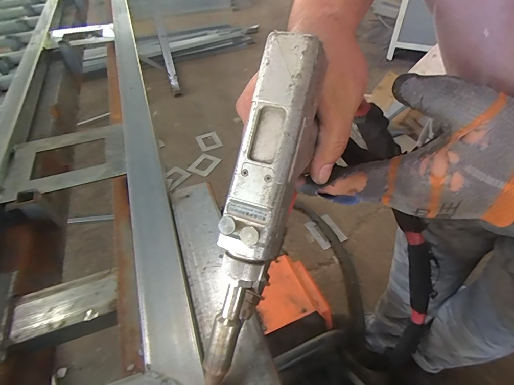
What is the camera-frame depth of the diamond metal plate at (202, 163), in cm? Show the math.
Edge pixels: (187, 169), (221, 159)
True span across the line of sight ≈ 18.1 cm
Span in the image = √((221 − 187)² + (169 − 159)²) = 35 px
Focal length ≈ 300 px
Depth = focal length × true span ÷ span in the image = 300 × 18.1 ÷ 35 = 155.1 cm
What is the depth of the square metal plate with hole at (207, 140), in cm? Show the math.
Edge pixels: (198, 145), (219, 138)
True span across the line of sight ≈ 12.1 cm
Span in the image = √((219 − 198)² + (145 − 138)²) = 22 px
Depth = focal length × true span ÷ span in the image = 300 × 12.1 ÷ 22 = 165.0 cm
